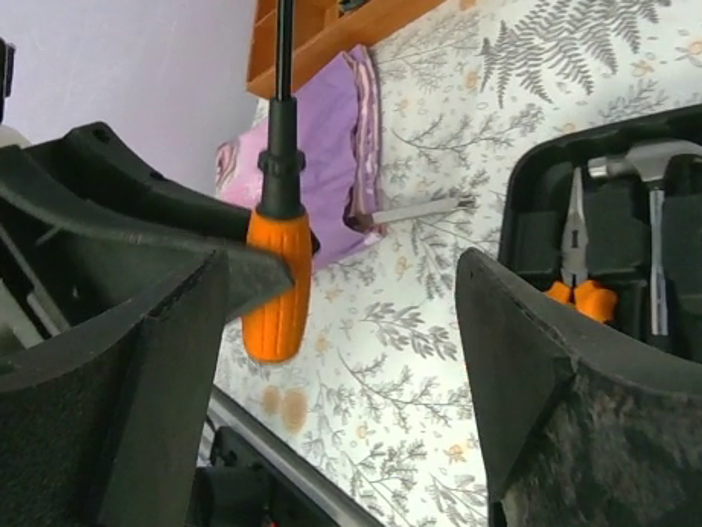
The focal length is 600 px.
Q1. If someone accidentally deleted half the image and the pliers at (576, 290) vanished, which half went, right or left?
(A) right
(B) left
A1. (A) right

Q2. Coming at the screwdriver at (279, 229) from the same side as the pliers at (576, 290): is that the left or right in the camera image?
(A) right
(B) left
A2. (A) right

